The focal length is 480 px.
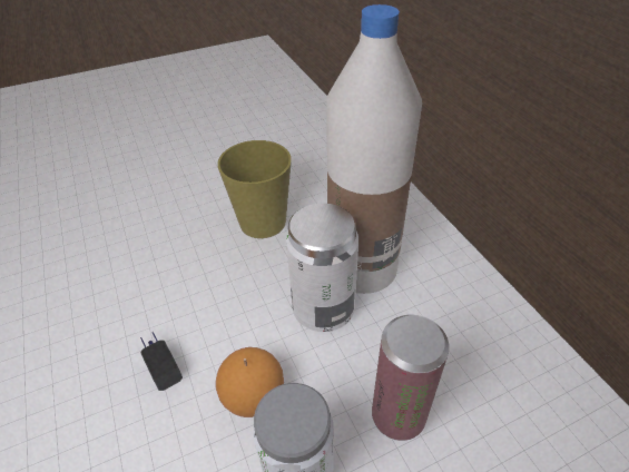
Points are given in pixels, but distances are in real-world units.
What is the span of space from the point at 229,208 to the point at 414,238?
0.265 m

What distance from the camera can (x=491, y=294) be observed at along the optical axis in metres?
0.571

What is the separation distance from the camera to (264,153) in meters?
0.636

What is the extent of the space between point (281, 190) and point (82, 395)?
12.23 inches

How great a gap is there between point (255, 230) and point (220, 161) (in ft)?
0.329

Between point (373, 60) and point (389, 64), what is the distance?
13 mm

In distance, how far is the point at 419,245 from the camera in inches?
24.86

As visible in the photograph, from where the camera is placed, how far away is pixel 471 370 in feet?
1.645

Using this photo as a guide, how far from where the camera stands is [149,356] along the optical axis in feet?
1.599

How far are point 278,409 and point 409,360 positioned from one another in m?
0.106

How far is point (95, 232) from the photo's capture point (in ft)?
2.180

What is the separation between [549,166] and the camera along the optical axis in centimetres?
180.9

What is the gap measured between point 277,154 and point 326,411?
0.361 metres

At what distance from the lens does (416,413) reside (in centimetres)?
40.9

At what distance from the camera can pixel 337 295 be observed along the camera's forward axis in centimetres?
49.2

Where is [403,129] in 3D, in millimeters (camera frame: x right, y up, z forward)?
(79, 94, 424)

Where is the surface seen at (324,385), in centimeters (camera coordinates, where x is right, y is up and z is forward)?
(1.0, -15.4, 49.3)

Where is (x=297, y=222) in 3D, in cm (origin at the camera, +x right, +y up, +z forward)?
(-1.6, 1.4, 47.0)
